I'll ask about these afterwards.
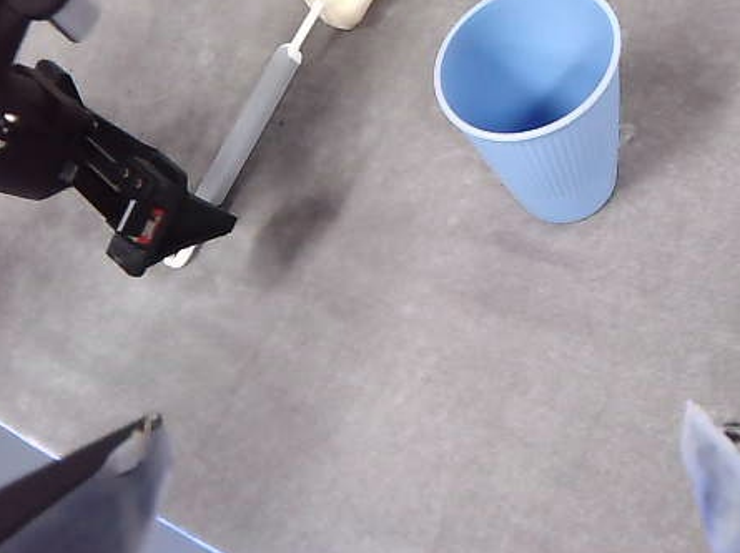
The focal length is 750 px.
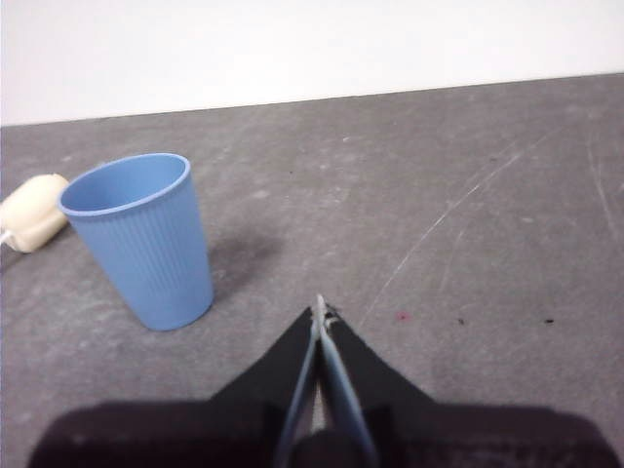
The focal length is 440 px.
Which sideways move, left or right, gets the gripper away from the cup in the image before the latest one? left
